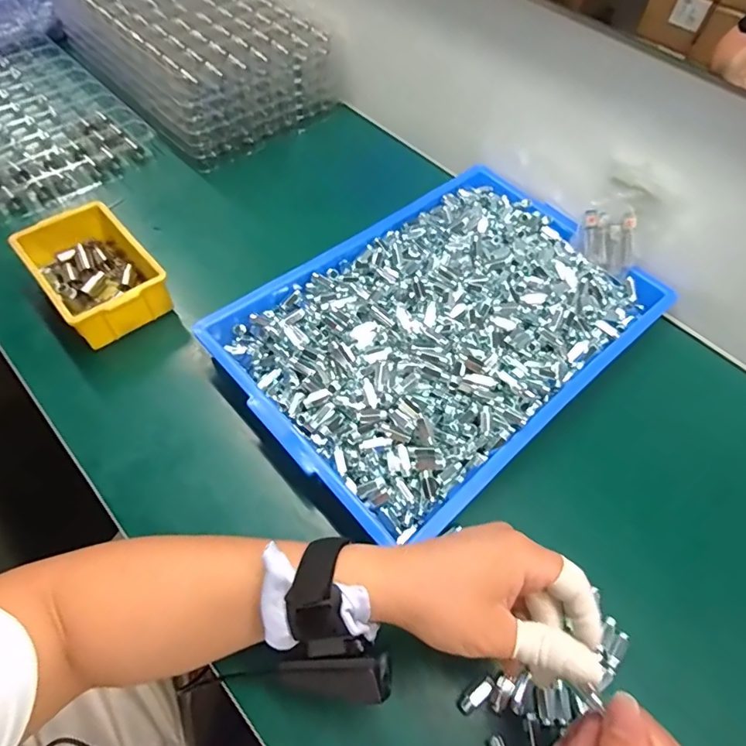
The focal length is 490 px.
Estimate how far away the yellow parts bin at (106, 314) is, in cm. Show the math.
Opposite edges: (57, 214), (138, 328)
Actual size: about 14.6 cm
Size in the image = sqrt((138 - 57)^2 + (328 - 214)^2) = 140 px
Distance = focal length * actual size / size in the image = 490 * 14.6 / 140 = 51.1 cm
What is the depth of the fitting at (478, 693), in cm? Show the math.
Opposite edges: (458, 709), (495, 681)
Actual size: about 3.3 cm
Size in the image = sqrt((495 - 458)^2 + (709 - 681)^2) = 46 px
Distance = focal length * actual size / size in the image = 490 * 3.3 / 46 = 35.2 cm
